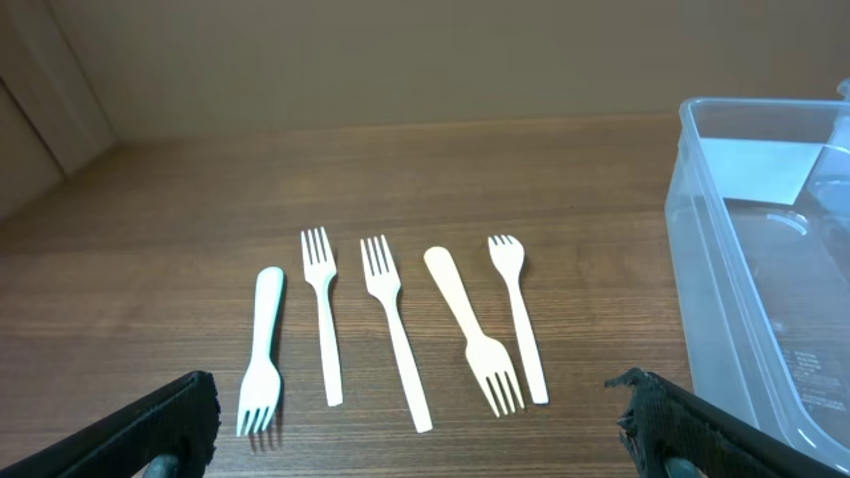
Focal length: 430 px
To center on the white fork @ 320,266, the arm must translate left.
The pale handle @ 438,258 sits 276 millimetres from the gripper's fingertips.
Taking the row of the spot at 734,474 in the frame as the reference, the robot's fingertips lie above it.
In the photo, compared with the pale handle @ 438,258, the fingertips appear lower.
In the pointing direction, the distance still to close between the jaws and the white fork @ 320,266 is 256 millimetres.
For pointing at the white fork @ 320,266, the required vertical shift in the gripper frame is down.
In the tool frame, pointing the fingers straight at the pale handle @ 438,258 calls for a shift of 11 millimetres to the right and 105 millimetres down.
